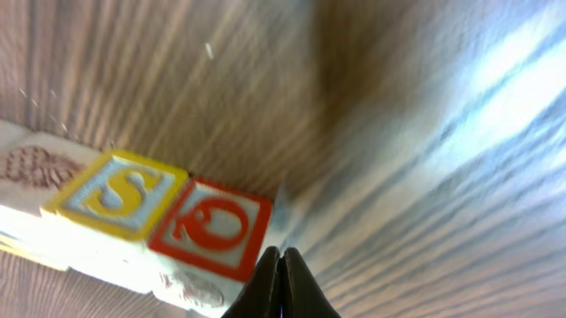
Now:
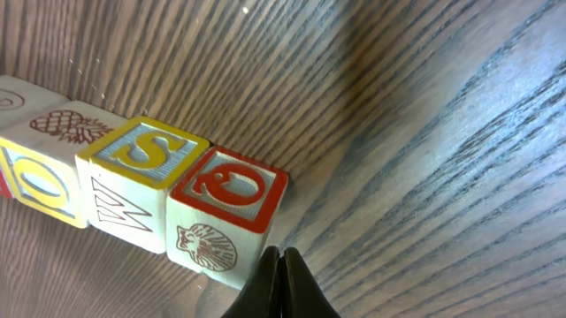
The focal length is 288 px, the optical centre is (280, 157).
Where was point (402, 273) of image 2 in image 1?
[382, 287]
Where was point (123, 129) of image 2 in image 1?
[93, 167]
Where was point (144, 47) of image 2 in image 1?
[102, 82]
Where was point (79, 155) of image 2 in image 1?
[44, 208]
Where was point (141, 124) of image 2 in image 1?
[112, 158]
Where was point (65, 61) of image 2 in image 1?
[15, 91]
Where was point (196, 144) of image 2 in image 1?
[174, 176]
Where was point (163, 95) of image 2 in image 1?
[129, 130]
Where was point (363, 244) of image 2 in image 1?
[344, 264]
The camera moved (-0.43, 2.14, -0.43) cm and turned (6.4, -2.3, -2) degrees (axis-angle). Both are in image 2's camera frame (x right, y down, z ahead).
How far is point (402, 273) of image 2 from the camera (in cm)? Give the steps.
Match in image 1: (382, 287)
Lens distortion: small
Without the rotation = (382, 287) rotated by (-6.4, 2.3, 2) degrees = (396, 334)
Shift in y = 334 − 273 = 61 px
Pixels from centre = 334 − 157 = 177 px
Depth = (focal length × move down − pixels from centre × move ahead) ÷ shift = (288 × 2.14 − 177 × (-0.43)) ÷ 61 = (616.32 − (-76.11)) ÷ 61 = 692.43 ÷ 61 = 11.4 cm
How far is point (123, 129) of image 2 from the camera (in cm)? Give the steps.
Match in image 1: (93, 167)
Lens distortion: small
Without the rotation = (93, 167) rotated by (-6.4, 2.3, 2) degrees = (107, 193)
Shift in y = 193 − 129 = 64 px
Pixels from centre = 193 − 157 = 36 px
Depth = (focal length × move down − pixels from centre × move ahead) ÷ shift = (288 × 2.14 − 36 × (-0.43)) ÷ 64 = (616.32 − (-15.48)) ÷ 64 = 631.8 ÷ 64 = 9.9 cm
